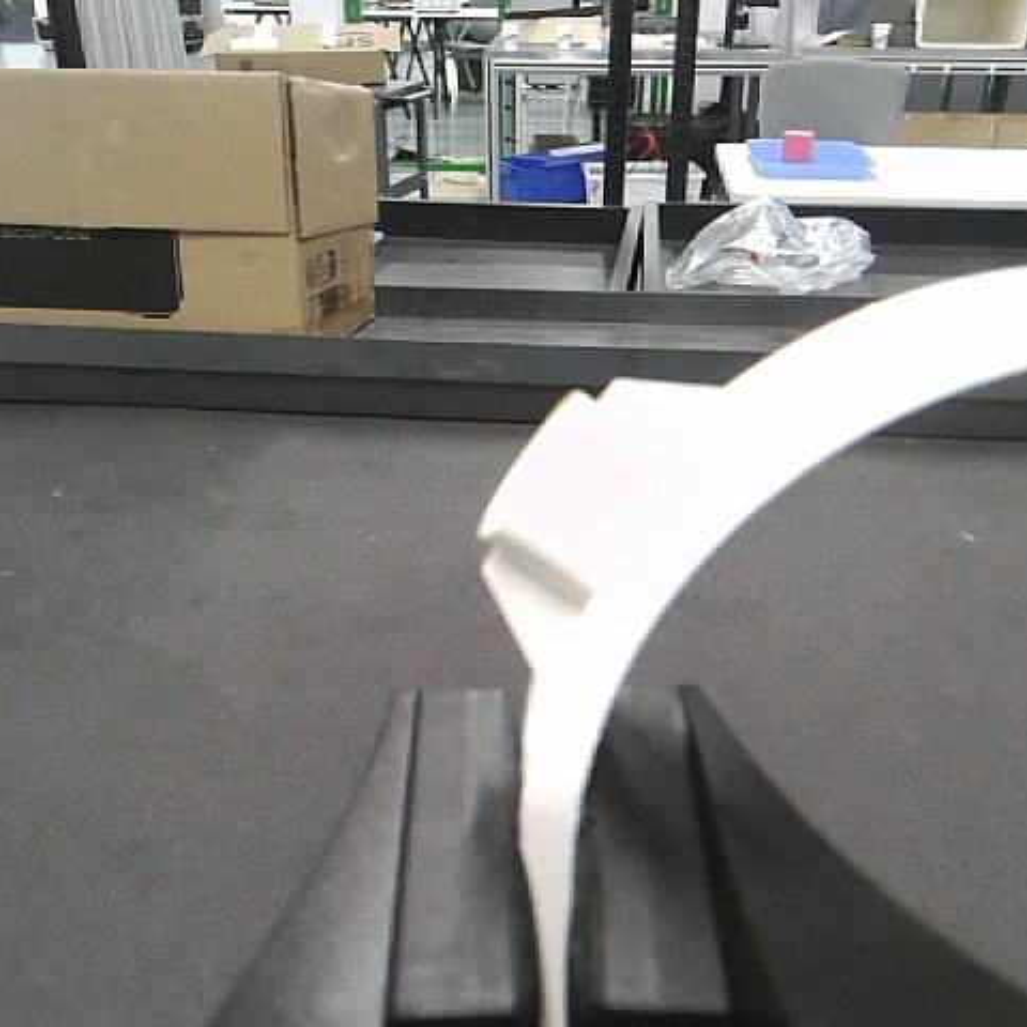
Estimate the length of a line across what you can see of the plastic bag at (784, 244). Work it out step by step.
Real span ≈ 25.9 cm
Edges: (690, 243), (870, 246)
Span in pixels = √((870 - 690)² + (246 - 243)²) = 180 px
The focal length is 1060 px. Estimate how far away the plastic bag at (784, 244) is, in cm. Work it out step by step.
Distance from the camera = focal length · real span / span in pixels = 1060 · 25.9 / 180 = 152.5 cm
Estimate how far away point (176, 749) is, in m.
0.572
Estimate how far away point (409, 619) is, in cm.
68.4
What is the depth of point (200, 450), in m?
0.900
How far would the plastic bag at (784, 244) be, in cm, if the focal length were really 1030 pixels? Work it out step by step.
Distance from the camera = focal length · real span / span in pixels = 1030 · 25.9 / 180 = 148.2 cm
